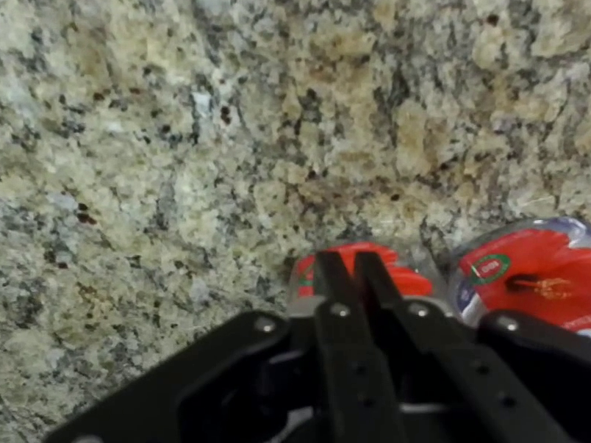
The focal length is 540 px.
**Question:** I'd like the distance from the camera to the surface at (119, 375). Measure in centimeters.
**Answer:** about 26.4 cm

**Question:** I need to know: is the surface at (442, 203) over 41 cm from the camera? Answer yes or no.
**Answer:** no

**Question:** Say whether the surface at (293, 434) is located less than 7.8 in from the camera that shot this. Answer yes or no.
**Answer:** yes

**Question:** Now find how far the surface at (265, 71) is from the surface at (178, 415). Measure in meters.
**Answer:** about 0.145 m

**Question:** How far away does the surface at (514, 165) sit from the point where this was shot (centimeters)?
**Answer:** about 22.6 cm

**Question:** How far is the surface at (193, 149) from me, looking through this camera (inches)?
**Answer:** about 8.5 in

